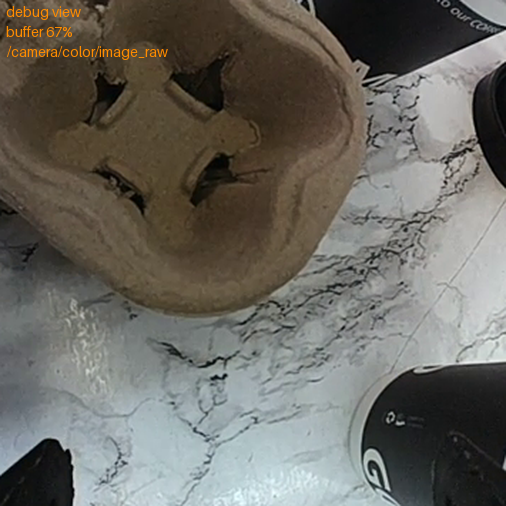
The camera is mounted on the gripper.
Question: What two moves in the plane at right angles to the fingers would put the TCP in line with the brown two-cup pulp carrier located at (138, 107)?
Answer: Left by 3.9 cm / up by 5.4 cm

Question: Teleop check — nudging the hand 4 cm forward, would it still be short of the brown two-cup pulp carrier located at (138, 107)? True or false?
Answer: True

